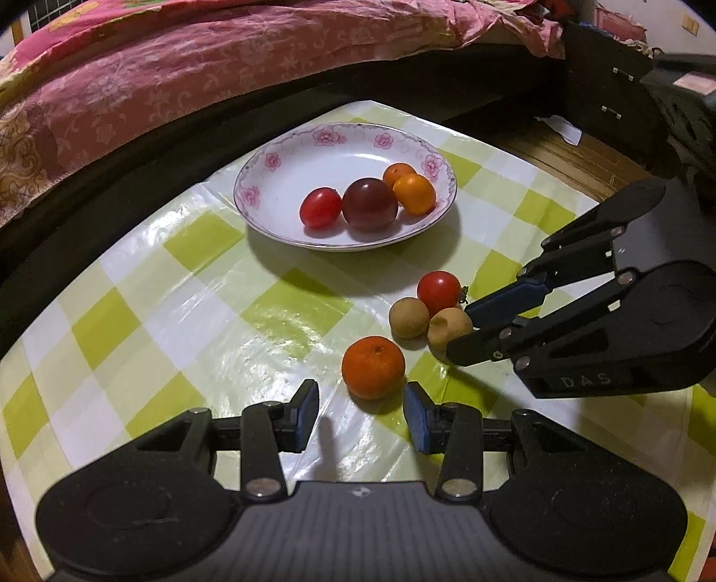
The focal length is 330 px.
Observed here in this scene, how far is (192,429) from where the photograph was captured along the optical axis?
80mm

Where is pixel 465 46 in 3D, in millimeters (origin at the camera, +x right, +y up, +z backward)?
(195, 499, -461)

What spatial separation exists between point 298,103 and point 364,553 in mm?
418

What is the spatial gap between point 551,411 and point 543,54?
45.88 inches

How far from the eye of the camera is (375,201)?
0.752 feet

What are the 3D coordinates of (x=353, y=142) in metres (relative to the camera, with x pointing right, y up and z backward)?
(-0.009, 0.171, -0.310)

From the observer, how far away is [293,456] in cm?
16.5

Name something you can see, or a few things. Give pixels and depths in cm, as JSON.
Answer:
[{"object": "dark cabinet", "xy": [608, 90], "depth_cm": 83.9}, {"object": "small table", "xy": [201, 314], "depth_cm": 21.4}, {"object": "red tomato", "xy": [319, 206], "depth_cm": 23.7}, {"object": "pink floral quilt", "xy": [180, 67], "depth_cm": 22.0}, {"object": "mandarin", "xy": [373, 366], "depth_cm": 17.0}, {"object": "white floral plate", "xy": [286, 147], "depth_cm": 29.3}]

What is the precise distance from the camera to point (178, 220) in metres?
0.264

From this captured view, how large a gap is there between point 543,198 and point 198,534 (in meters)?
0.365

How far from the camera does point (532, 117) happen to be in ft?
3.551

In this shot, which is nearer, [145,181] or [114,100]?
[114,100]

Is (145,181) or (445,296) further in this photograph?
(145,181)

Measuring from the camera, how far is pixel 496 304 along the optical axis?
0.183 metres

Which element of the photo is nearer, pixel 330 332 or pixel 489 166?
pixel 330 332

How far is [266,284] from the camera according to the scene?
0.760 ft

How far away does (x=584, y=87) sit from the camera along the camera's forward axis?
90.9cm

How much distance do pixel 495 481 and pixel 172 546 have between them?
165 mm
